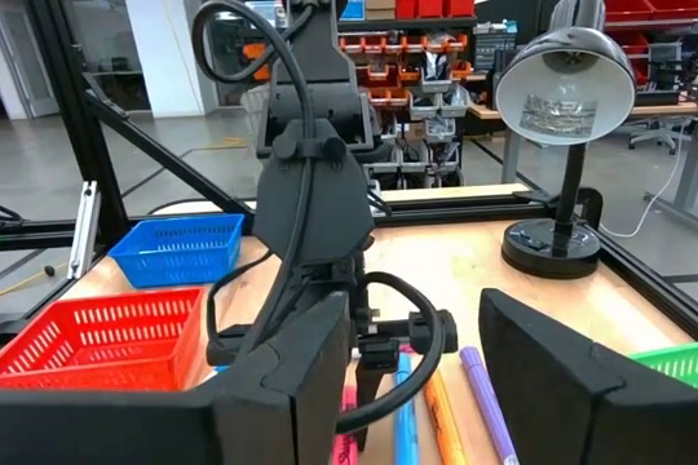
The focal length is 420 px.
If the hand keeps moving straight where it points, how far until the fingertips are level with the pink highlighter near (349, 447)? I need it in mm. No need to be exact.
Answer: 135
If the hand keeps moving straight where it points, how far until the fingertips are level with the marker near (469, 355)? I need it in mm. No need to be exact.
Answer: 226
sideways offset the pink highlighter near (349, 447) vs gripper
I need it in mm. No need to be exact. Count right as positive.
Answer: -26
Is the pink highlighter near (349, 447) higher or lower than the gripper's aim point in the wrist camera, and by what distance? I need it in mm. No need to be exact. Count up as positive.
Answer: -199
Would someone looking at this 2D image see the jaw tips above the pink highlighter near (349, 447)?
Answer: yes
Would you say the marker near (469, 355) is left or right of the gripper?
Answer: right
